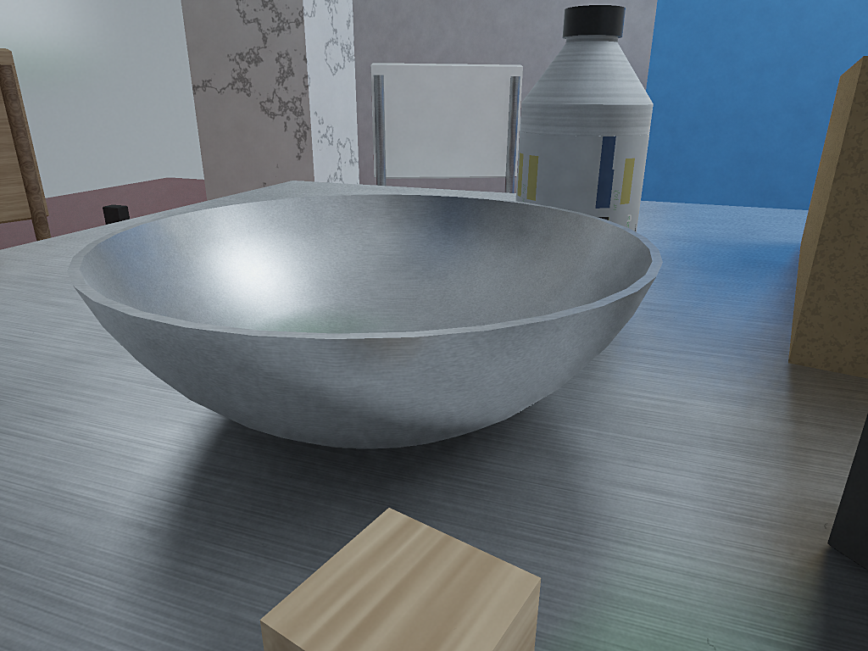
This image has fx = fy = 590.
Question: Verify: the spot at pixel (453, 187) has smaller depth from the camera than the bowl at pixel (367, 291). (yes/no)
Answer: no

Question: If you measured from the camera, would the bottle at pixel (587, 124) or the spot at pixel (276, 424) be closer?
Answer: spot at pixel (276, 424)

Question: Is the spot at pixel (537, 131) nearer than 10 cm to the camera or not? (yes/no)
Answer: no

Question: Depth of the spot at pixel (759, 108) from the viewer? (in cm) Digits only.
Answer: 172.9

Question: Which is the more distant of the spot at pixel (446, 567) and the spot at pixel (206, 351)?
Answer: spot at pixel (206, 351)

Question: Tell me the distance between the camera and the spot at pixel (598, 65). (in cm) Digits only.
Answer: 29.1

